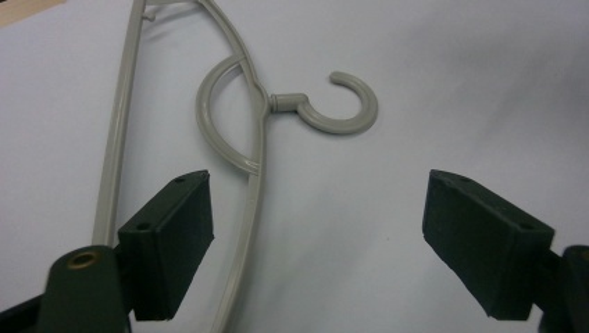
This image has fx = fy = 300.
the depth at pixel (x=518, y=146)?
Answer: 0.218 m
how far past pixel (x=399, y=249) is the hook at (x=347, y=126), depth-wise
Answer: 0.043 m
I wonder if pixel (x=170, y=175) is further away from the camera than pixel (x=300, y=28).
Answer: nope
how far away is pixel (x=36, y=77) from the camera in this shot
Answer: 0.238 m
